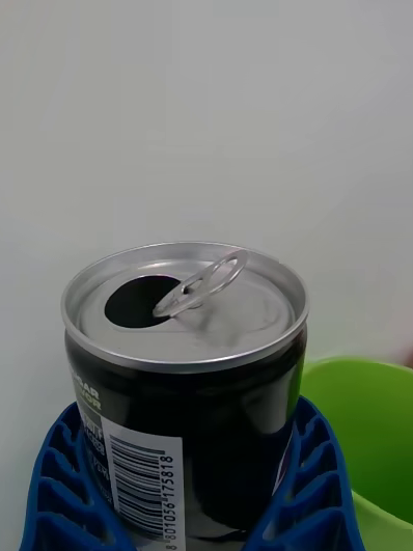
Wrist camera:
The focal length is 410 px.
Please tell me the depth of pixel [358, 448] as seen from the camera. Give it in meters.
0.366 m
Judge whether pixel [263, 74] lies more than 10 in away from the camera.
no
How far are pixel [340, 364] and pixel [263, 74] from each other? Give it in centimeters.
23.7 cm
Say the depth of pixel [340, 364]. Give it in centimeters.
34.3 cm
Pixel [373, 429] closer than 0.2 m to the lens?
no
